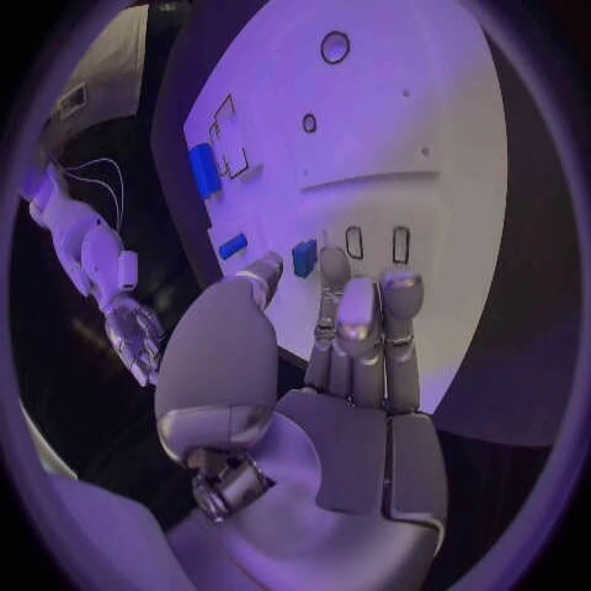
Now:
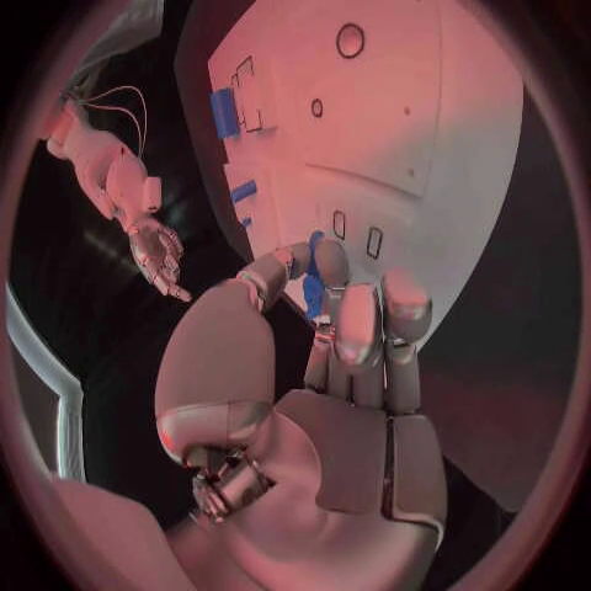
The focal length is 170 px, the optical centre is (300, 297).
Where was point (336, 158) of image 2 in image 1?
[340, 166]
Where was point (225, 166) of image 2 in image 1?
[209, 230]
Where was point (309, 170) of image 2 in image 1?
[308, 195]
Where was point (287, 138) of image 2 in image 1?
[278, 170]
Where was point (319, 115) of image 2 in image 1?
[312, 129]
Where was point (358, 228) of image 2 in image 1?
[378, 237]
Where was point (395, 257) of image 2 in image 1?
[424, 253]
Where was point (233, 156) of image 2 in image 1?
[216, 217]
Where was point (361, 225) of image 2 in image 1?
[380, 233]
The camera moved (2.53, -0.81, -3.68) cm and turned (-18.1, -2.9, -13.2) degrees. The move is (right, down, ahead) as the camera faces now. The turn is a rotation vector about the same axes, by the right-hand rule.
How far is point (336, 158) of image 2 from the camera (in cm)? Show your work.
Same point in image 1: (340, 166)
Lens distortion: too large to triangulate
Depth ≈ 11.4 cm
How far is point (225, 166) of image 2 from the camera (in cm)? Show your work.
Same point in image 1: (209, 230)
Lens distortion: too large to triangulate
Depth ≈ 27.2 cm
